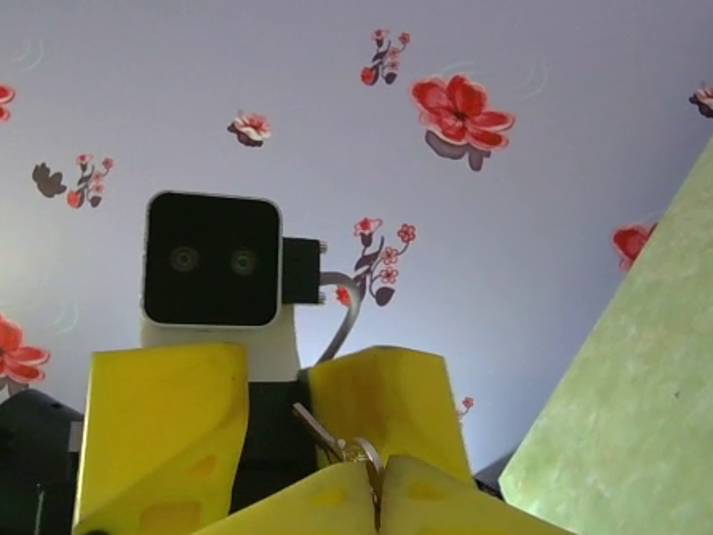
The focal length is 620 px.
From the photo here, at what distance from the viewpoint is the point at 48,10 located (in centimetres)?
67.3

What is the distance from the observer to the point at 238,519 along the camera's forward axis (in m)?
0.074

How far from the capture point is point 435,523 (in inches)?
2.85

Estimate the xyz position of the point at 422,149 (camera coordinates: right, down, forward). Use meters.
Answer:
(0.073, -0.130, 0.682)

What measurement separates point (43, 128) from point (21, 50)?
0.289ft

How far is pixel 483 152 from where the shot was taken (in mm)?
680

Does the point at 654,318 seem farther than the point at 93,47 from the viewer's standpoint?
No

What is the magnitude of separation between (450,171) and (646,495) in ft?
1.259

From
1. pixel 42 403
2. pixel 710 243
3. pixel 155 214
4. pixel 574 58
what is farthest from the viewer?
pixel 574 58

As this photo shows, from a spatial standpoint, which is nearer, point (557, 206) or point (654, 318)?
point (654, 318)

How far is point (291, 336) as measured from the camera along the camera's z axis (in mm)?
194

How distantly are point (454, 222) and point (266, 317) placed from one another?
0.520 meters

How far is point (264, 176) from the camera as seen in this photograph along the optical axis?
27.18 inches

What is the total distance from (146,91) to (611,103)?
0.511m

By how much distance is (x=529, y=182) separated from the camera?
26.87 inches

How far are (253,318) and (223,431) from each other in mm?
89

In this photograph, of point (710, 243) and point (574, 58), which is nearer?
point (710, 243)

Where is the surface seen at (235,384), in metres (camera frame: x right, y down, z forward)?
(-0.020, 0.020, 0.106)

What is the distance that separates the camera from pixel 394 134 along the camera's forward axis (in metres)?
0.681

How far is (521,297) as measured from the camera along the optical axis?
0.696 metres

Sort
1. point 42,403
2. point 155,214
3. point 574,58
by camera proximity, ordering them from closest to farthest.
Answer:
1. point 155,214
2. point 42,403
3. point 574,58

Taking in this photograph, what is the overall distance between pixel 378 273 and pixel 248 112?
0.229 m

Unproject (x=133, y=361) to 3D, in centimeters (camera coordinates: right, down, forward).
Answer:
(-3.9, 1.6, 10.9)
